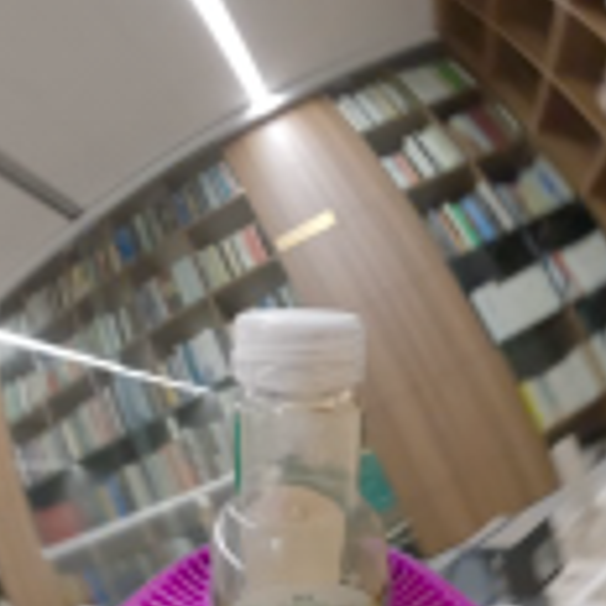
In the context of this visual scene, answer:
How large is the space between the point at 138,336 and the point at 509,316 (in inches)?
81.94

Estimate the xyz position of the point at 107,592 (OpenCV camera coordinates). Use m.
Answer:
(-1.227, 1.751, 2.216)

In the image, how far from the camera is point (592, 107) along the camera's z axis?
5.724 ft

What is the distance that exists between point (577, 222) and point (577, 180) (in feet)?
1.847

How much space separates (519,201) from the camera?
7.627ft

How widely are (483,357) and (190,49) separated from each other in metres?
2.321

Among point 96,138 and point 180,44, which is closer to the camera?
point 180,44

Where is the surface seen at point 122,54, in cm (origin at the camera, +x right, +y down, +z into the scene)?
(-97.0, -142.1, 211.8)

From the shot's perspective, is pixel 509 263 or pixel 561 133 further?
pixel 509 263

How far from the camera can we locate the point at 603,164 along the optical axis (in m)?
1.893

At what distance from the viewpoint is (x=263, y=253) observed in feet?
8.417

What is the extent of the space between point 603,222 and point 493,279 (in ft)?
2.669

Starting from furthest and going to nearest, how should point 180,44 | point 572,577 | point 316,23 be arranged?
point 316,23, point 180,44, point 572,577

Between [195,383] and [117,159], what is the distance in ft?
5.190

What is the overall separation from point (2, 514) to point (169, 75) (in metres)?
3.182

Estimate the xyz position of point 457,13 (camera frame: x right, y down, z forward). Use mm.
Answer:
(1061, -2075, 2563)

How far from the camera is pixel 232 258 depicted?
8.554 ft

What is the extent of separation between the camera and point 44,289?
296.5cm

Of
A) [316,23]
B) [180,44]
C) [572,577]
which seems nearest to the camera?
[572,577]

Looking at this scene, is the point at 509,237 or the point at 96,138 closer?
the point at 96,138

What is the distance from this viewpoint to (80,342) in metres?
2.741

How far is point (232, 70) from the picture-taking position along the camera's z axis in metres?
2.570

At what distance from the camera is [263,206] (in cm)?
264.7
